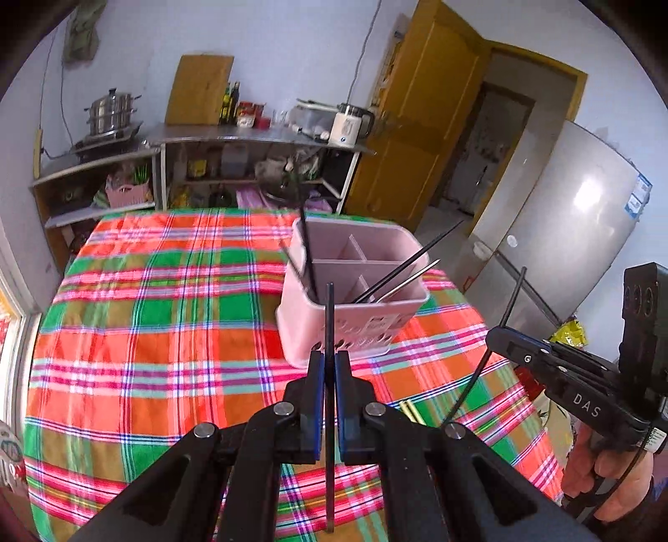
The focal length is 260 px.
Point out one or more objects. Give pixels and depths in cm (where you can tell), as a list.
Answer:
- fridge (564, 232)
- pink divided utensil basket (355, 317): 25.1 cm
- round table (125, 334): 23.9 cm
- yellow door (421, 125): 137.2 cm
- black chopstick (330, 317)

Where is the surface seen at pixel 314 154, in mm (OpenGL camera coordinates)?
(-107, 886, -1492)

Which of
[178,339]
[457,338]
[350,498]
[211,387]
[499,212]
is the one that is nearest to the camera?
[350,498]

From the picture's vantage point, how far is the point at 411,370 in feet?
1.084

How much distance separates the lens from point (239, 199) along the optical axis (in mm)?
1325

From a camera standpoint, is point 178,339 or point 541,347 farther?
point 178,339

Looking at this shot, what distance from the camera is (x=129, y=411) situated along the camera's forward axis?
7.23 inches

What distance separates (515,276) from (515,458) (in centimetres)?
95.9

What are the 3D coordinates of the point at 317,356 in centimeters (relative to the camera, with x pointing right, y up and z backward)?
(-0.6, -2.9, -11.3)

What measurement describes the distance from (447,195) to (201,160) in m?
3.263

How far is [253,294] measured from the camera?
338mm

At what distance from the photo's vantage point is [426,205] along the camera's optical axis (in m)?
2.015

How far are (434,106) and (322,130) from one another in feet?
2.637

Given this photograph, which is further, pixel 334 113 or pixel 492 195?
pixel 492 195

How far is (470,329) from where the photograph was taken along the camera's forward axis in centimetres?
41.6

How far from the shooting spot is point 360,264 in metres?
0.265

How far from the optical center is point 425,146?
1.524 m

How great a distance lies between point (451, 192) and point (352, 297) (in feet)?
12.226
